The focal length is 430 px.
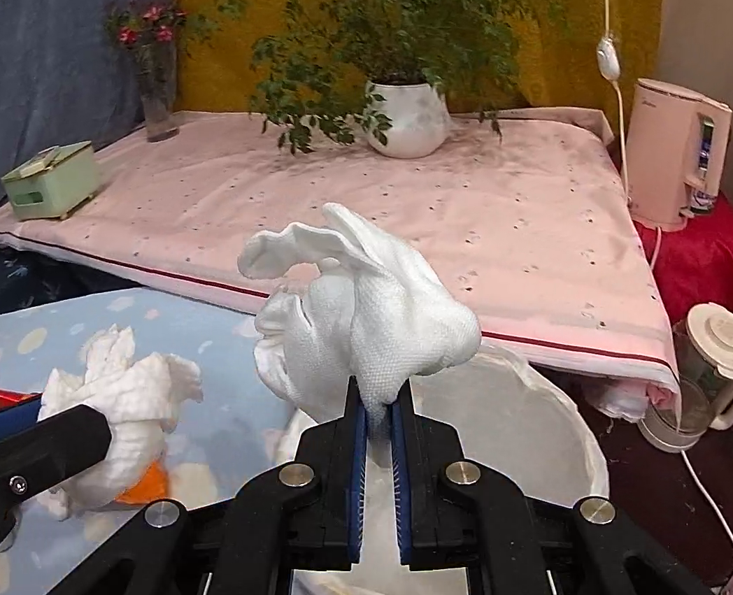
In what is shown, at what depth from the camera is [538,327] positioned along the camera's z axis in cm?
37.7

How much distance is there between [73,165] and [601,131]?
105.8 cm

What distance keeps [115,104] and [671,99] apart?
1.400 meters

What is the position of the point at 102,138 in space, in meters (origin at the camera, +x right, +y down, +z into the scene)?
(-0.809, -0.476, 1.079)

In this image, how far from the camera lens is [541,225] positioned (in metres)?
0.536

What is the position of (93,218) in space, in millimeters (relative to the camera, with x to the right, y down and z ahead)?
(-481, -134, 644)

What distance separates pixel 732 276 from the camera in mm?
538

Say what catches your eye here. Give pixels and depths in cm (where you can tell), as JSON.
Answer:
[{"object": "lined bin", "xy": [545, 422], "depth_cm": 35.0}, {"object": "pink-sheeted bed", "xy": [308, 212]}, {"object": "potted plant", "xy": [408, 118], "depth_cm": 68.3}]

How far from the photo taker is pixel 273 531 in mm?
64

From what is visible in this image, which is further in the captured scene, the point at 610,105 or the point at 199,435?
the point at 610,105

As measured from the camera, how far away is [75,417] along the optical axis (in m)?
0.105

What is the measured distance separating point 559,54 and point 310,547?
93.2 centimetres

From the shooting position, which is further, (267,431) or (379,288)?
(267,431)

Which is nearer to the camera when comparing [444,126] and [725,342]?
[725,342]

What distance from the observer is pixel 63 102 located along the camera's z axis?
2.974ft

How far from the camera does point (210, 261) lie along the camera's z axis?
0.500m

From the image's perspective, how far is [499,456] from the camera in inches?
16.50

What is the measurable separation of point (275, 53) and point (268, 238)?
584 mm
